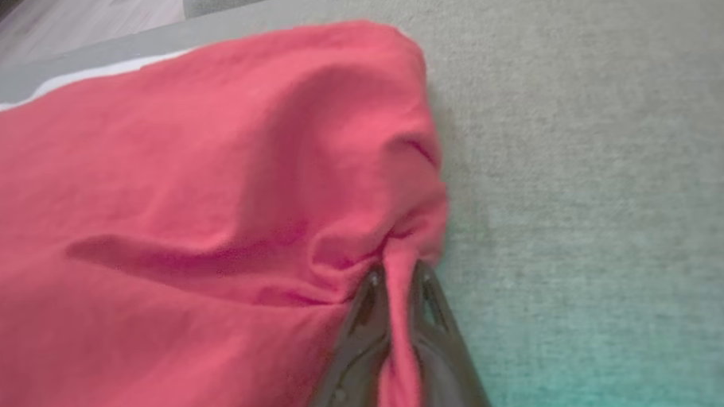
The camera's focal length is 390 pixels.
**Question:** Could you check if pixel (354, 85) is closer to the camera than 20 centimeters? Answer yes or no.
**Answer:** Yes.

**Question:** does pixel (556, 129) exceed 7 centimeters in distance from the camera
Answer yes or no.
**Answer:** Yes.

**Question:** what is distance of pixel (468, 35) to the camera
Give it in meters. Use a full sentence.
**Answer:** Pixel (468, 35) appears at a camera distance of 0.169 meters.

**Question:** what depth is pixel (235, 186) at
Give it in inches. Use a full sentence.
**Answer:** Pixel (235, 186) lies at roughly 3.7 inches from the camera.

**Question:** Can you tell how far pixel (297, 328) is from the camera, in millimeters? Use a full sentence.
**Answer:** The camera is separated from pixel (297, 328) by 85 millimeters.

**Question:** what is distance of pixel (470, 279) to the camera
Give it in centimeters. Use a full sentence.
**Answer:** The depth of pixel (470, 279) is 9.9 centimeters.

